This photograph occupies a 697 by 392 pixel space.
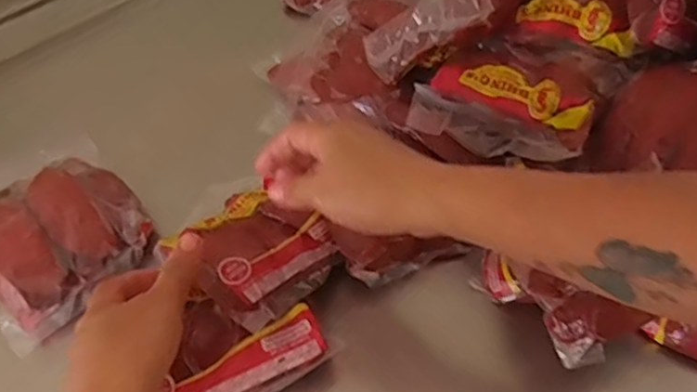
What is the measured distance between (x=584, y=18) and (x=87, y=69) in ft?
1.918

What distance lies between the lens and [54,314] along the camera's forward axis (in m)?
0.484

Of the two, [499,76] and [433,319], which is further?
[433,319]

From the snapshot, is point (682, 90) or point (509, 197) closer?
point (509, 197)

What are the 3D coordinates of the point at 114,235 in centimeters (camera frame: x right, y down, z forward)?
(-17.5, 3.1, 50.2)

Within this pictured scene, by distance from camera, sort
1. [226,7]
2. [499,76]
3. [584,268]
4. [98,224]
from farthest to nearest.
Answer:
[226,7] > [98,224] > [499,76] > [584,268]

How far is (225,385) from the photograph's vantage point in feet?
1.380

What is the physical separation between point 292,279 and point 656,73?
0.989ft

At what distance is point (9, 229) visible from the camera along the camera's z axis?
503mm

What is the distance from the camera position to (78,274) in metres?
0.490

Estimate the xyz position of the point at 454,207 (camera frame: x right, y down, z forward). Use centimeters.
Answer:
(5.6, 0.6, 31.2)

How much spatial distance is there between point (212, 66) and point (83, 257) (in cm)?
35.4

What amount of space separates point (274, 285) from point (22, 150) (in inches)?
19.05

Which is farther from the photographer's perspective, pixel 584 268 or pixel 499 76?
pixel 499 76

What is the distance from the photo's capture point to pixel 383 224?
33.5 centimetres

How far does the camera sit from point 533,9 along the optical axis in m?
0.464

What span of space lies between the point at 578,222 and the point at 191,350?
0.943 feet

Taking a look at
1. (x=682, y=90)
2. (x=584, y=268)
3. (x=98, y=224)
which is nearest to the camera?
(x=584, y=268)

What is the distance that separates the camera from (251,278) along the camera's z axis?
0.436 m

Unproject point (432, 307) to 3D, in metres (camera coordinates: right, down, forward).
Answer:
(0.078, 0.102, 0.545)

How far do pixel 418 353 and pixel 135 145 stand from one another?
0.454 m

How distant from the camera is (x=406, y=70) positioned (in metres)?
0.510

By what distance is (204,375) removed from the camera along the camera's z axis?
1.395ft
